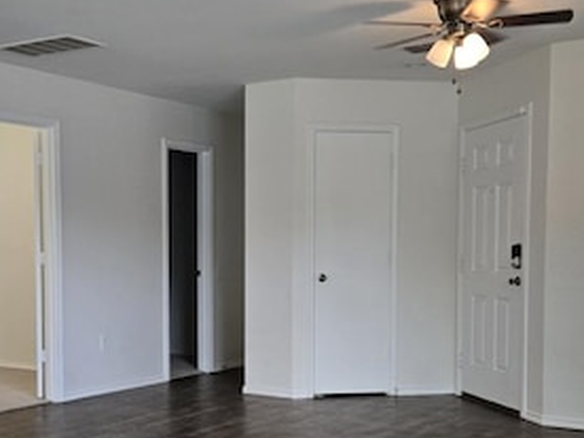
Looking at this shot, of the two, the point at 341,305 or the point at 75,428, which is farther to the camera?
the point at 341,305

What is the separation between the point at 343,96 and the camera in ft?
21.0

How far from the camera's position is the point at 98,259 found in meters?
6.38

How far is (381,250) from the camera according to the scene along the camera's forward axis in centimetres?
642

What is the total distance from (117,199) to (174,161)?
1979 mm

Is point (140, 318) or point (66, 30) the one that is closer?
point (66, 30)

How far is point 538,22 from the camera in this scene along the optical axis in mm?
4151

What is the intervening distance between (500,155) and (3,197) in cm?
466

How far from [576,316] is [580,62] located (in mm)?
1580

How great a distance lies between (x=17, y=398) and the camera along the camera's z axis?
6086 mm

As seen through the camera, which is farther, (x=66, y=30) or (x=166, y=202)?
(x=166, y=202)

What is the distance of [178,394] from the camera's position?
6360 mm

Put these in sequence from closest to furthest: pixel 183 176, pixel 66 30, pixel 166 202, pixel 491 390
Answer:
pixel 66 30 → pixel 491 390 → pixel 166 202 → pixel 183 176

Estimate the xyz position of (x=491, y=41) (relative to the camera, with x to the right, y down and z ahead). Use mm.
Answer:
(1077, -958, 4690)

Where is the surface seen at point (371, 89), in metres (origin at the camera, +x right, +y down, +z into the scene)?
(0.59, -0.97, 6.43)

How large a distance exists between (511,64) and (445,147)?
866 millimetres

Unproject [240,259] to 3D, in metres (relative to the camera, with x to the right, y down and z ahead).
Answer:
(-0.52, 0.40, 7.94)

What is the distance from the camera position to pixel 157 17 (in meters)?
4.58

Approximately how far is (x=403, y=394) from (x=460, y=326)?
0.68 metres

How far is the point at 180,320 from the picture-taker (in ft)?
28.3

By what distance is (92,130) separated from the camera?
6.37m

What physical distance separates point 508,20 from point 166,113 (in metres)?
3.71

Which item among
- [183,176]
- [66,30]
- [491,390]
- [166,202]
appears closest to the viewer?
[66,30]
